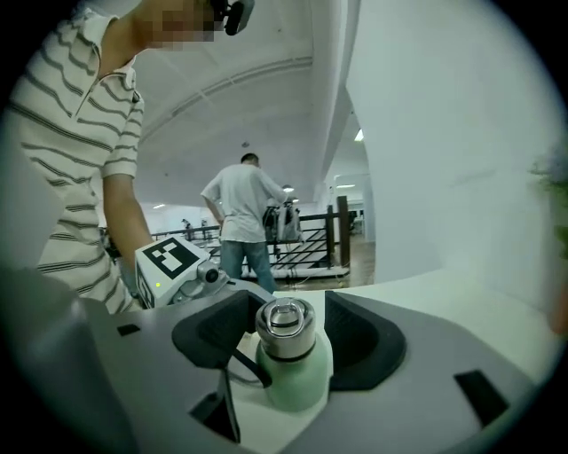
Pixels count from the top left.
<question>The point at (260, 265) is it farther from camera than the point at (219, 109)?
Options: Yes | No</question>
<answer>No</answer>
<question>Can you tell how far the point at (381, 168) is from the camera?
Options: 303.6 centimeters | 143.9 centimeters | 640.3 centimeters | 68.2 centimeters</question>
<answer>68.2 centimeters</answer>
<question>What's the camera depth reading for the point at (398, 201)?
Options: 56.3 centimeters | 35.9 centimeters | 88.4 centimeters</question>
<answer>56.3 centimeters</answer>
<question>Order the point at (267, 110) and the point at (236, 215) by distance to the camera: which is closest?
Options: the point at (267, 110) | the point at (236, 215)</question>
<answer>the point at (236, 215)</answer>
